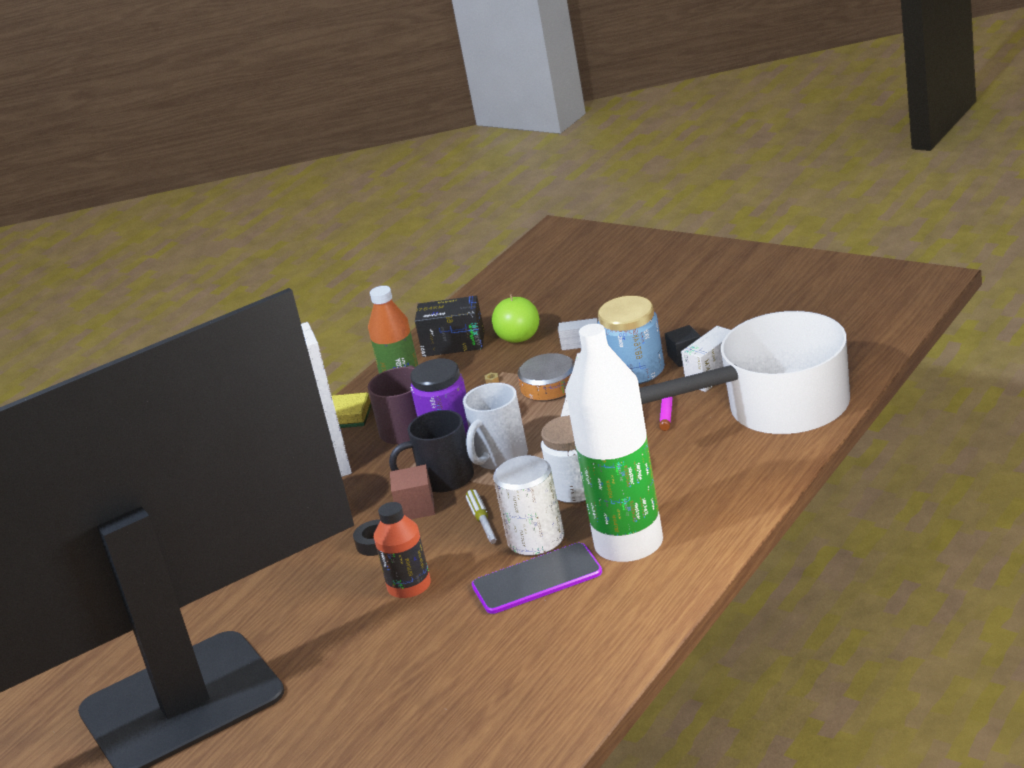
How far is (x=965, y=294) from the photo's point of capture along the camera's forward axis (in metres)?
2.807

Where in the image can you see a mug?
[494,425]

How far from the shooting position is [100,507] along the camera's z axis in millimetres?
2123

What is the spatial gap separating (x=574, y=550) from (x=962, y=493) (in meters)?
1.573

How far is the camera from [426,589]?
94.23 inches

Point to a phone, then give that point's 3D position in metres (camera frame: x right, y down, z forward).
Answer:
[536,578], at (0.031, 0.243, 2.359)

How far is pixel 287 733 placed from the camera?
7.212 feet

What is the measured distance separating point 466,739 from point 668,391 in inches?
23.31

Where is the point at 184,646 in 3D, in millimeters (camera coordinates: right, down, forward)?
(-384, 308, 2217)

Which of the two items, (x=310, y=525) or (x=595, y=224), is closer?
(x=310, y=525)

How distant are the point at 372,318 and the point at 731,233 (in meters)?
2.288

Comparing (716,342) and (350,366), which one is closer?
(716,342)

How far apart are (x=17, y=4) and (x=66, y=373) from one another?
1.247 metres

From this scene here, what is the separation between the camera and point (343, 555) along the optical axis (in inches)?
98.06

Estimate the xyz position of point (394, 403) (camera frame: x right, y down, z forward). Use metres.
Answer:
(-0.166, 0.028, 2.670)

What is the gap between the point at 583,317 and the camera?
2.934 m

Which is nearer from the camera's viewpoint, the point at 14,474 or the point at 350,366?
the point at 14,474

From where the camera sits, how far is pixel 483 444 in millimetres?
2586

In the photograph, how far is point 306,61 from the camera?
563.6cm
